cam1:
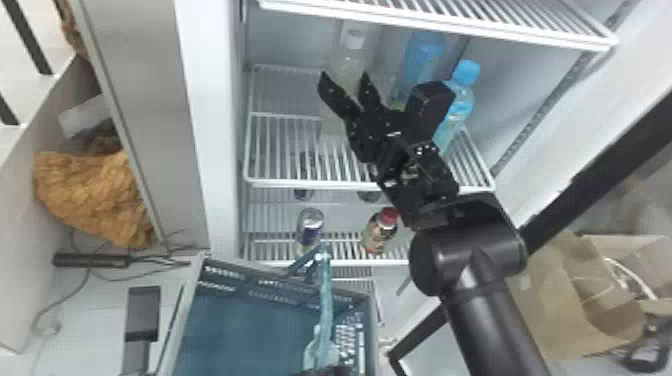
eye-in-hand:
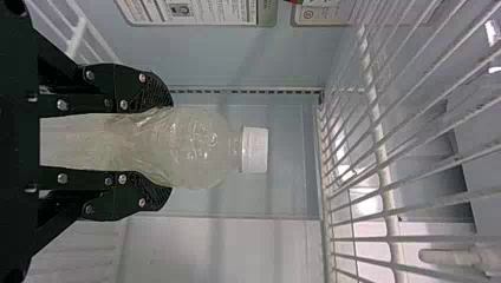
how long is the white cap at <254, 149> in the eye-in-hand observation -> about 1.1 inches
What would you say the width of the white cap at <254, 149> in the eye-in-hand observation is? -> about 0.7 inches
